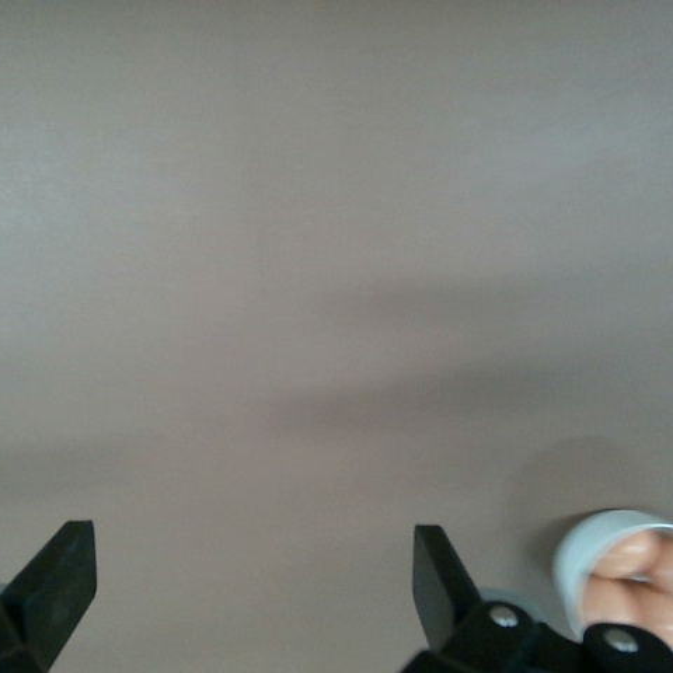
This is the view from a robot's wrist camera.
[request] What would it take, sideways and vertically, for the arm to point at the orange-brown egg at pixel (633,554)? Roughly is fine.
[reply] 275 mm right, 136 mm down
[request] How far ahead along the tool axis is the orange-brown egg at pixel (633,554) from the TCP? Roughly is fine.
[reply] 235 mm
